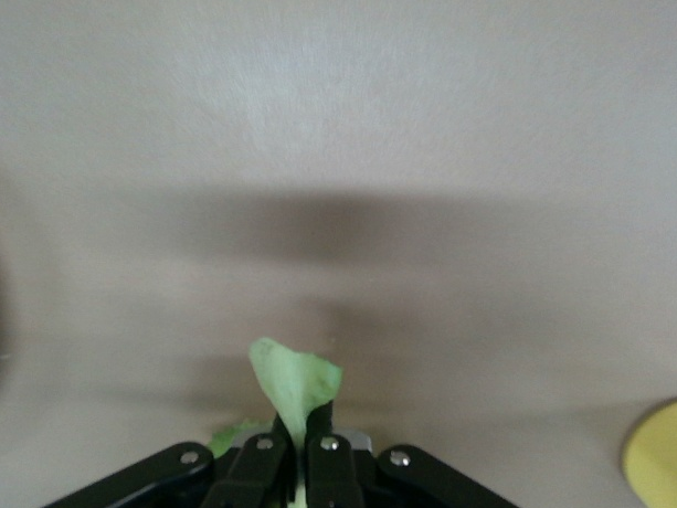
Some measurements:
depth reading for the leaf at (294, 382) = 13.6 cm
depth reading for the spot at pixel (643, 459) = 20.0 cm
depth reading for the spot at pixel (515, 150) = 18.2 cm
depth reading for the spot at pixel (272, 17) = 17.2 cm
